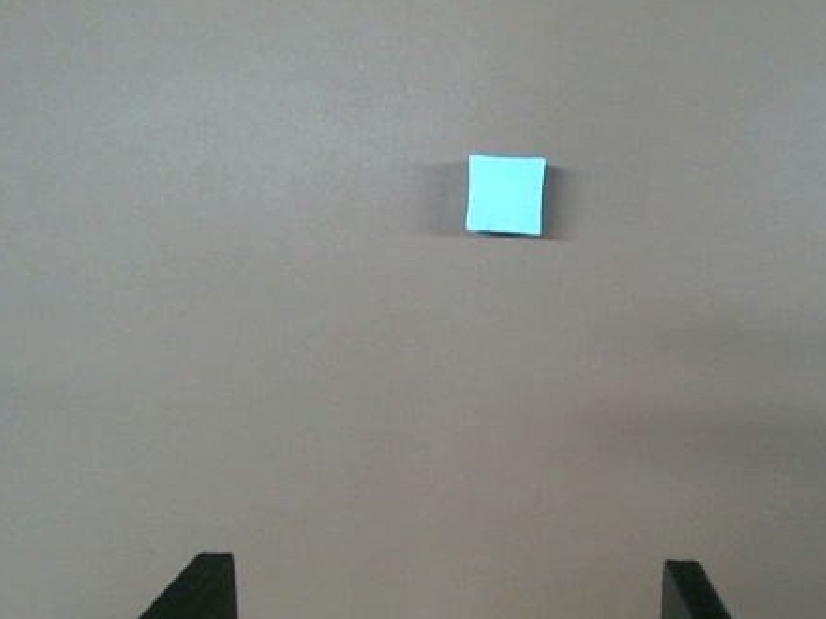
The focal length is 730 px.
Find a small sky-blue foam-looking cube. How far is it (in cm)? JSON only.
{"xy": [503, 184], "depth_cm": 57.3}
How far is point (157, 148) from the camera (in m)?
0.63
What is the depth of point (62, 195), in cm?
64.3
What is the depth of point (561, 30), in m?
0.61
